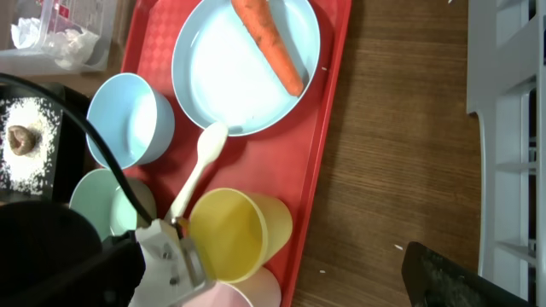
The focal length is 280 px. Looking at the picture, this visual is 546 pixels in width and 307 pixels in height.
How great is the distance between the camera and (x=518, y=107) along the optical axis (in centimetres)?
18.0

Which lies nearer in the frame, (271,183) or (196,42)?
(271,183)

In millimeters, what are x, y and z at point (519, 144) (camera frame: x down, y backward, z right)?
(-5, -176, 160)

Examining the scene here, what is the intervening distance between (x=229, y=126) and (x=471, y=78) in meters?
0.241

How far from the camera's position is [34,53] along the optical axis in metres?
0.338

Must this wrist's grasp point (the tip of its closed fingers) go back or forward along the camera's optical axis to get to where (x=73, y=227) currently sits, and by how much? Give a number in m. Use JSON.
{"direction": "forward", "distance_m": 0.060}

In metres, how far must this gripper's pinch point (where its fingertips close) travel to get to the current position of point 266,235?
0.126

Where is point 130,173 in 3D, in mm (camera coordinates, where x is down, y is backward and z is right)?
(29, -380, -192)

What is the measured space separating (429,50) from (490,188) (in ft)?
0.455

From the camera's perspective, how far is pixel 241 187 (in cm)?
31.7

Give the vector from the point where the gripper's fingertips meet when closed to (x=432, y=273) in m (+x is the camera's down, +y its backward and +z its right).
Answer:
(-0.001, 0.017, 0.046)

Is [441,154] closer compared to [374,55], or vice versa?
[441,154]

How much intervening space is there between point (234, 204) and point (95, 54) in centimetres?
32.8

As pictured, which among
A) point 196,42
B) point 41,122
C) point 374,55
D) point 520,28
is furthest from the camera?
point 41,122

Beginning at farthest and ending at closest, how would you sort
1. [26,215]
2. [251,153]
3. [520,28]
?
[251,153], [520,28], [26,215]

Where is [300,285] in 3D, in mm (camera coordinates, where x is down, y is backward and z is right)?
(137, -285, 31)

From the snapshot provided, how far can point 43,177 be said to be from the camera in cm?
44.4

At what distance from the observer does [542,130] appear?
146 millimetres

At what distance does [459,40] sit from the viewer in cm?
25.3

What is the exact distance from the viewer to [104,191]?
36.8cm

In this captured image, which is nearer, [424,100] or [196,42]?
[424,100]

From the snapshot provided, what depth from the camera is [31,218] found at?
141mm

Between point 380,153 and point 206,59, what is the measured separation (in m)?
0.235

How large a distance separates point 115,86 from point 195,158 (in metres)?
0.138

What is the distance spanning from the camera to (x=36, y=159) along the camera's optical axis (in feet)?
1.490

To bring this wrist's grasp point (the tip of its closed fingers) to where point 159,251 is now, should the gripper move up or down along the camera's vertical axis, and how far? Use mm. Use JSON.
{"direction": "down", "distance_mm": 38}

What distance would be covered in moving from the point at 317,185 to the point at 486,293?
228 mm
